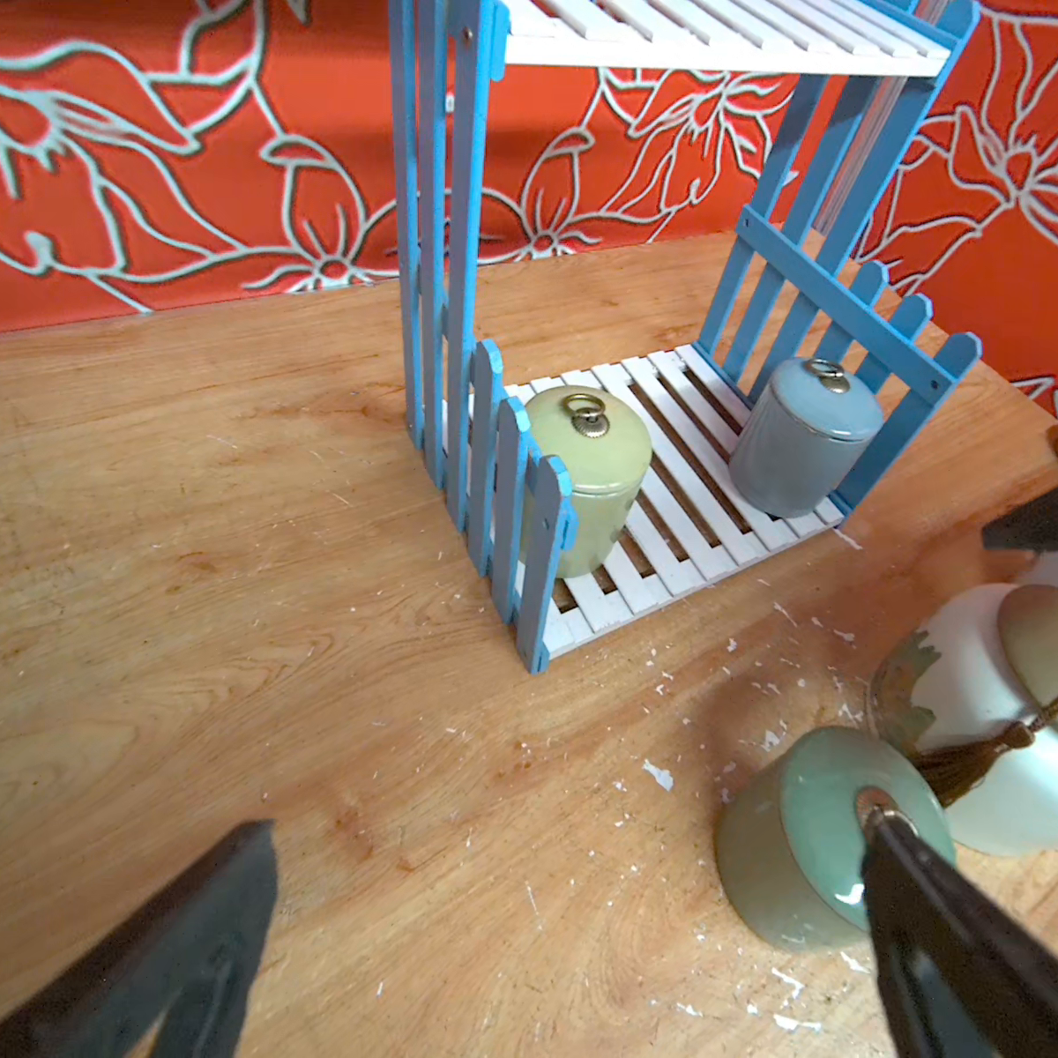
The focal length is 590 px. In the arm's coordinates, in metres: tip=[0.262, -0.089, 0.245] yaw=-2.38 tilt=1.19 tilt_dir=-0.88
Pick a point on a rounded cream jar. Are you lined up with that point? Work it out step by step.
Rounded cream jar: at (1034, 733)
Where the gripper would land if it went straight down: (473, 985)
Error right in the picture ≈ 0.259 m
Error up in the picture ≈ 0.089 m
Picture right, in the arm's axes = (cos(yaw), sin(yaw)) = (cos(-2.38), sin(-2.38)) = (-0.724, -0.690)
Picture up, in the arm's axes = (-sin(yaw), cos(yaw)) = (0.690, -0.724)
Move = error right × picture right + error up × picture up = 0.259 × (-0.724, -0.690) + 0.089 × (0.690, -0.724) = (-0.126, -0.243) m
Goal = tip + move = (0.262, -0.089) + (-0.126, -0.243) = (0.136, -0.332) m
Distance to move = √((-0.126)² + (-0.243)²) = 0.274 m
Lined up (within 0.02 m)? 0.274 ≥ 0.02, so no
